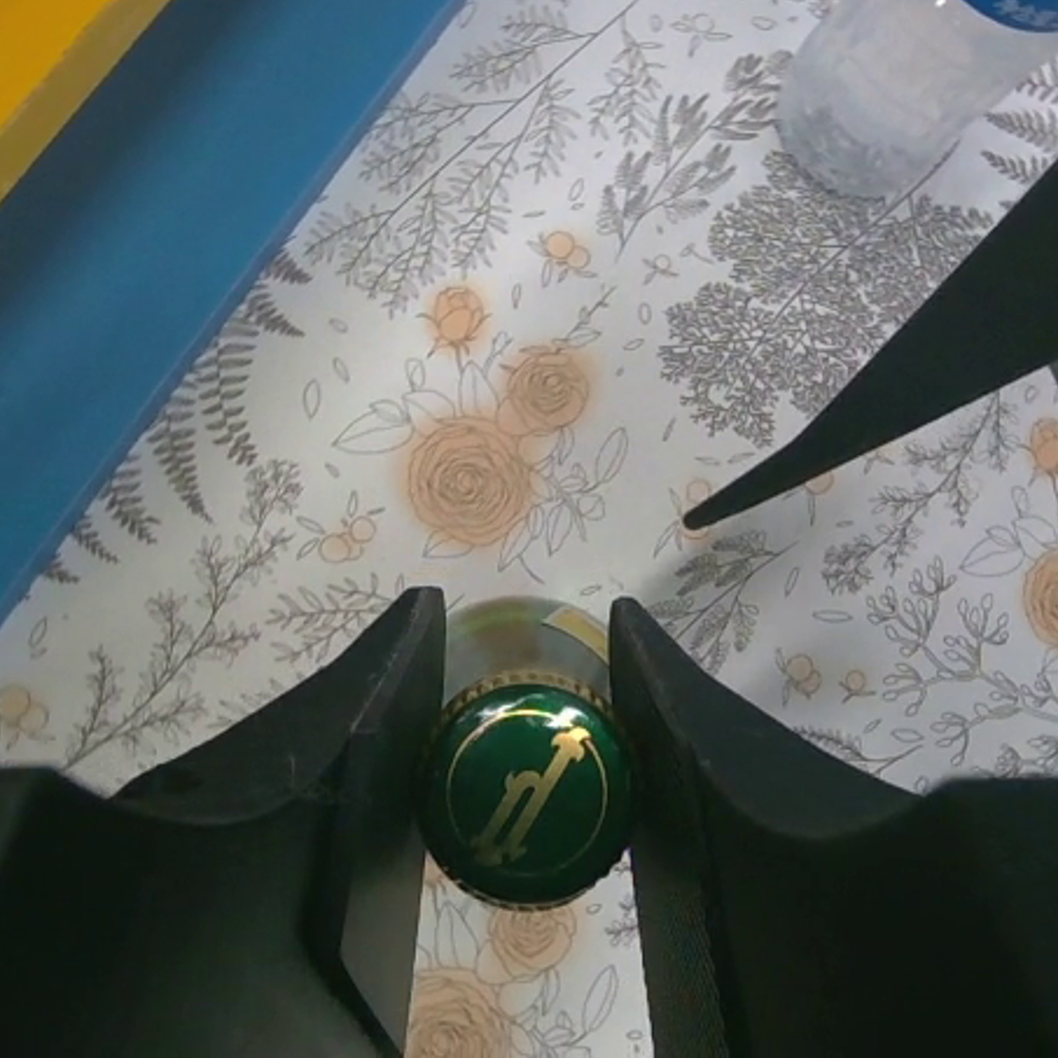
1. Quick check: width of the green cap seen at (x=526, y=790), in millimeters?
I'd say 17 mm.
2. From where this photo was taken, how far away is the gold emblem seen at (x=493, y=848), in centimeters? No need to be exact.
Looks like 10 cm.
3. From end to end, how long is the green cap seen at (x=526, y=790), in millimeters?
Around 27 mm long.
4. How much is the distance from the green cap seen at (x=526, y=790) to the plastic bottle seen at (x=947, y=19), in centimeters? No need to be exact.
About 25 cm apart.
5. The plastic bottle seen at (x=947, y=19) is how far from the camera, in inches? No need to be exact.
The plastic bottle seen at (x=947, y=19) sits about 10 in away.
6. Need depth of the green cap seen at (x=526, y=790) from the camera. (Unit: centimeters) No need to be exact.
10 cm, roughly.
